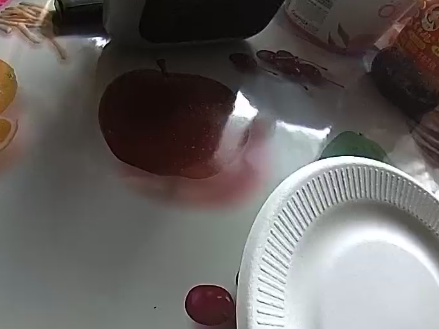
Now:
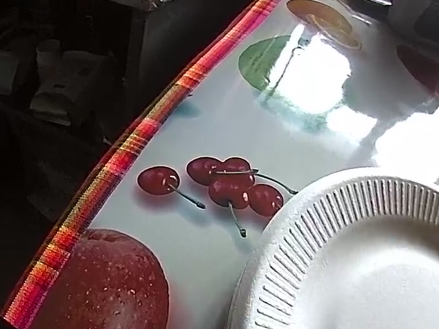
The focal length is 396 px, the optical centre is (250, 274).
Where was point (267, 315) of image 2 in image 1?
moved
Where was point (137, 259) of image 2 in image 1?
out of view
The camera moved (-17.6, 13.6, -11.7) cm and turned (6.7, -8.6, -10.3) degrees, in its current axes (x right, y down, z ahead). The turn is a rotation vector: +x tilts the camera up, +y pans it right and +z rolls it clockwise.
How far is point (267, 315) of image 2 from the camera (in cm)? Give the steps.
Same point in image 1: it moved, so can't triangulate
Depth ≈ 13.3 cm
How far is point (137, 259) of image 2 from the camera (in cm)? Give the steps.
Same point in image 1: out of view, so can't triangulate
Depth ≈ 15.9 cm
